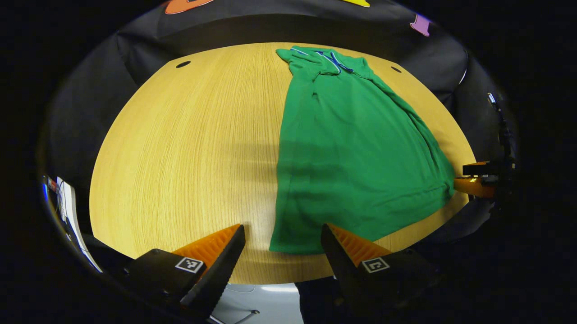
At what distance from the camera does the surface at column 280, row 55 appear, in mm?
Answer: roughly 313 millimetres
